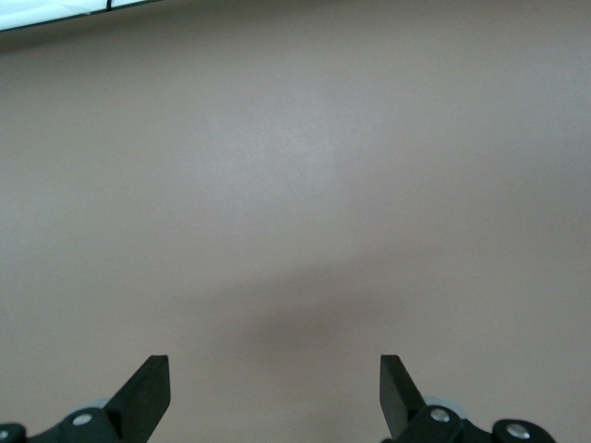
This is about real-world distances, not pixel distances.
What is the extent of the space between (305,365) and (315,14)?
584 mm

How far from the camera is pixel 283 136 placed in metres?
0.587

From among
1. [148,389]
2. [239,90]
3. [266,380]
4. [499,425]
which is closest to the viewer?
[499,425]

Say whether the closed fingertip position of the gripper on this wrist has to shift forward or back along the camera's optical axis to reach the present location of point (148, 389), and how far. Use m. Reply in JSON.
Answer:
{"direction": "back", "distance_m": 0.034}

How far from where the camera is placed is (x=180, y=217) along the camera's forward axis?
59.5cm

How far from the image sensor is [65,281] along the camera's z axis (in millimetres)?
601

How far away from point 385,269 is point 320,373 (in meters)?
0.213

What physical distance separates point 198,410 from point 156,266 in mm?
263

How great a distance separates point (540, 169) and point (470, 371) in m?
0.367

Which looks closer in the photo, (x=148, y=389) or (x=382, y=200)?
(x=148, y=389)

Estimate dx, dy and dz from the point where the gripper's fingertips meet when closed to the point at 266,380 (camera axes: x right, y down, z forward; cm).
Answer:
(-4.5, 20.7, 45.5)

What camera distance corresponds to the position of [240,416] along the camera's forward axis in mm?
623

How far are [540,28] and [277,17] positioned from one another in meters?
0.430

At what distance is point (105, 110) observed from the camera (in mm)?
579

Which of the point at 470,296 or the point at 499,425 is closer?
the point at 499,425

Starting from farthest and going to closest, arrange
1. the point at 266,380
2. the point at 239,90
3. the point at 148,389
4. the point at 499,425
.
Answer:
the point at 266,380
the point at 239,90
the point at 148,389
the point at 499,425

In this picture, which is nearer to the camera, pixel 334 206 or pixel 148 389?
pixel 148 389

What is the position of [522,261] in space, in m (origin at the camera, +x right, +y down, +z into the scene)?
(0.384, 0.062, 0.610)

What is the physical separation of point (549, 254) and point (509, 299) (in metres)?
0.104

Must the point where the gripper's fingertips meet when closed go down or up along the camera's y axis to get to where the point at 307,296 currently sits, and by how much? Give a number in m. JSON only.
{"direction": "down", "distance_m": 0.059}

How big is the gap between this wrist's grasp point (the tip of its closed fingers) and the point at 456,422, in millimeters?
85

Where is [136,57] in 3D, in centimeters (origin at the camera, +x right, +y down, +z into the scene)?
(-26.2, -27.1, 57.4)

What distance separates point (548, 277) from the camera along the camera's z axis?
0.613 meters

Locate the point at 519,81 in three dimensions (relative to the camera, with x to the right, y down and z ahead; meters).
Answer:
(0.365, -0.238, 0.586)

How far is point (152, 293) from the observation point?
23.80 inches

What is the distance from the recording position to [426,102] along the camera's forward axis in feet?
1.924

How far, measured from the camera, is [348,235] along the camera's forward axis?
602 millimetres
